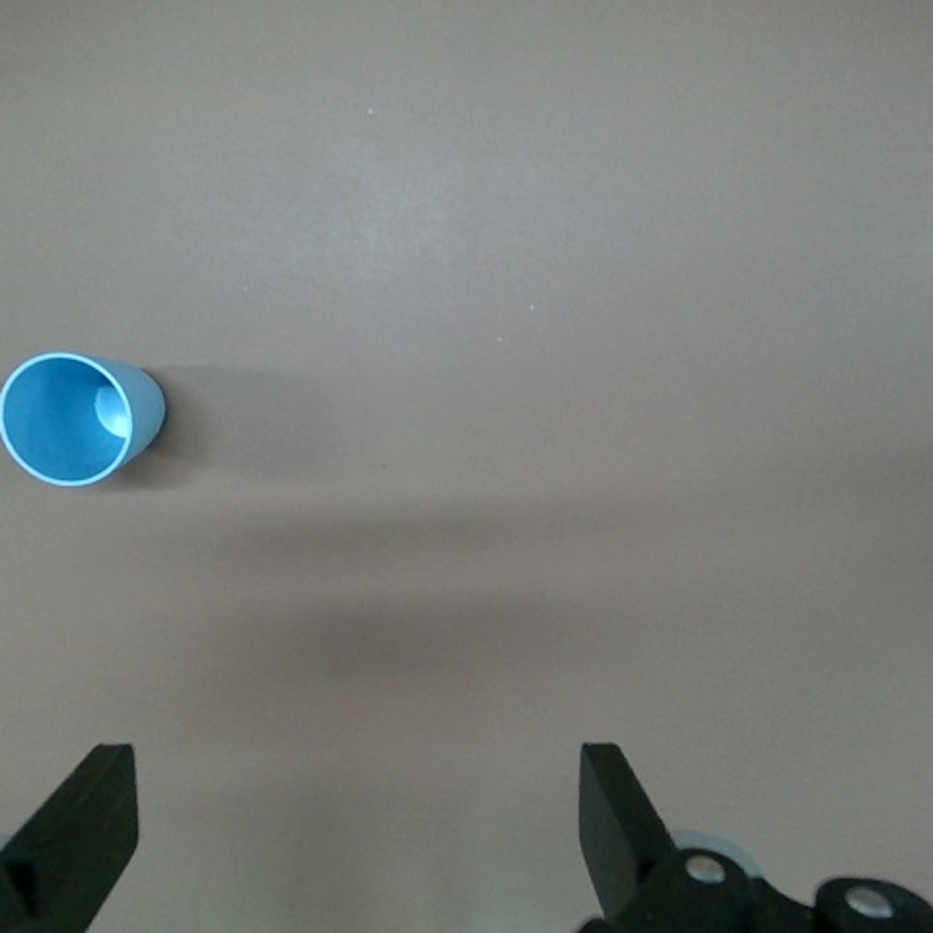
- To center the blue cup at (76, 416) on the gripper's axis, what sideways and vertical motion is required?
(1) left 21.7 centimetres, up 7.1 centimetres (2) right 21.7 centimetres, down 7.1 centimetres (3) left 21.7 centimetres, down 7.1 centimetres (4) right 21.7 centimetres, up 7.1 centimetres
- (1) left 21.7 centimetres, up 7.1 centimetres
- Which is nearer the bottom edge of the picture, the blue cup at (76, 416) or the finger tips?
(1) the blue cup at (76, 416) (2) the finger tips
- (2) the finger tips
